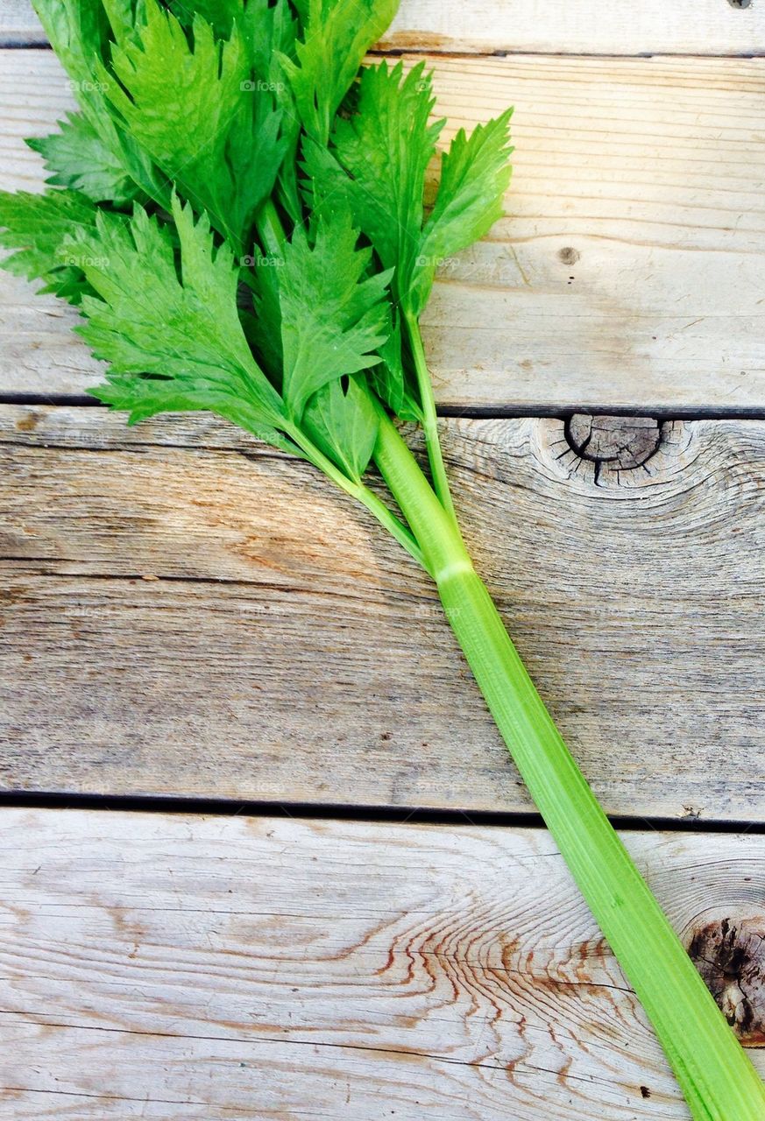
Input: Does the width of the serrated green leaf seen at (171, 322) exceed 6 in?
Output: No.
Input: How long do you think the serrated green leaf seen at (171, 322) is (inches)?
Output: 3.9 in.
